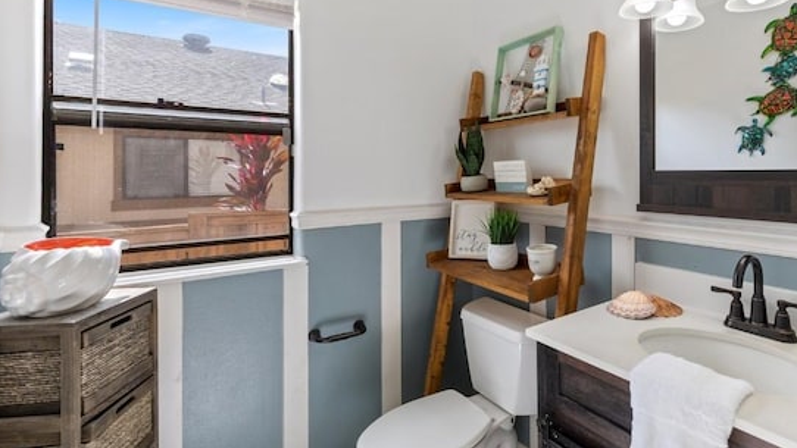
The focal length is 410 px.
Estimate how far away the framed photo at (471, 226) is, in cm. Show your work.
Edges: (471, 200), (471, 259)
Actual span: about 25.4 cm
Span in the image = 259 - 200 = 59 px
Distance = focal length * actual span / span in the image = 410 * 25.4 / 59 = 176.5 cm
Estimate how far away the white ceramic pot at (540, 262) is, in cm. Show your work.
Edges: (541, 243), (541, 277)
Actual span: about 11.5 cm
Span in the image = 277 - 243 = 34 px
Distance = focal length * actual span / span in the image = 410 * 11.5 / 34 = 138.7 cm
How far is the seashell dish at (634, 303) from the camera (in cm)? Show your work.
Edges: (607, 306), (656, 306)
Actual span: about 13.8 cm
Span in the image = 656 - 607 = 49 px
Distance = focal length * actual span / span in the image = 410 * 13.8 / 49 = 115.5 cm
